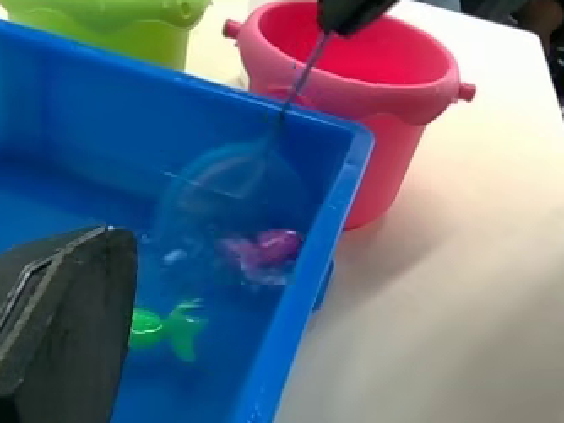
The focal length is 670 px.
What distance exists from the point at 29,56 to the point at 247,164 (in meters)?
0.11

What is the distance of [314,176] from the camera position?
300 mm

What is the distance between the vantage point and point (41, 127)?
0.33 metres

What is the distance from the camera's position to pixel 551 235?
405mm

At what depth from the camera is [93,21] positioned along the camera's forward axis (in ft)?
1.10

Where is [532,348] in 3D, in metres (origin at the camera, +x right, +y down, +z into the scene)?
(0.125, 0.068, 0.319)

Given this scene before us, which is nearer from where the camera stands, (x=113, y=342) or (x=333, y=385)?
(x=113, y=342)

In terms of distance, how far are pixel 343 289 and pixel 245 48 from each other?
0.13 meters

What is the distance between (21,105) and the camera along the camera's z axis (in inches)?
12.88

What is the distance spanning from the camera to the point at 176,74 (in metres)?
0.30

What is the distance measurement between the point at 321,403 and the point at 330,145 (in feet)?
0.36

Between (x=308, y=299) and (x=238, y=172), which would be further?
(x=238, y=172)

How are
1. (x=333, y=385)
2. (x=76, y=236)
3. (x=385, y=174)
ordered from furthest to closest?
(x=385, y=174) → (x=333, y=385) → (x=76, y=236)

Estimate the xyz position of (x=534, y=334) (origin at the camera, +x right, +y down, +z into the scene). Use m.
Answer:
(0.129, 0.063, 0.327)

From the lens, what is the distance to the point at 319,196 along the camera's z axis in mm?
303

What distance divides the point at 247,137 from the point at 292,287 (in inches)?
4.22

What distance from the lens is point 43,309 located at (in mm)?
66

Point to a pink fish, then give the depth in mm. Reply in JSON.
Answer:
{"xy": [264, 248], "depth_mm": 304}
